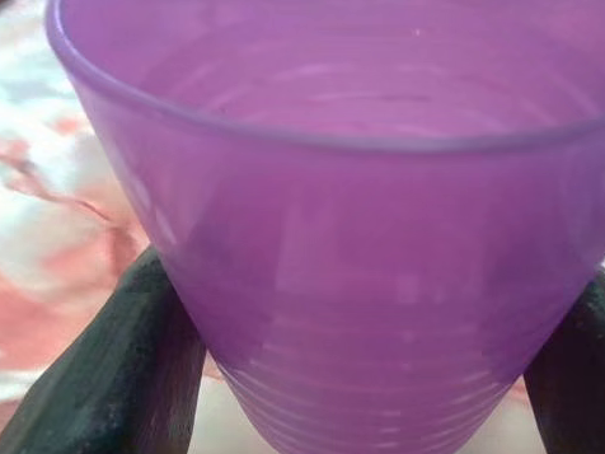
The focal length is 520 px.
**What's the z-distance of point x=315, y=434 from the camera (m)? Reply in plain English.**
The camera sees point x=315, y=434 at a depth of 0.079m.

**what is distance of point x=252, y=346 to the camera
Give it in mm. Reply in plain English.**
From the viewpoint of this photo, point x=252, y=346 is 64mm away.

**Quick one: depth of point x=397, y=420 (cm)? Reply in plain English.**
In camera coordinates, point x=397, y=420 has a depth of 7.1cm.

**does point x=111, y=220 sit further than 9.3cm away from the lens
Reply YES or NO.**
YES

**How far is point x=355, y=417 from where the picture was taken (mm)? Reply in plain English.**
Measured from the camera, point x=355, y=417 is 71mm away.

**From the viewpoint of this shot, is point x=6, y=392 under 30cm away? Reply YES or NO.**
YES

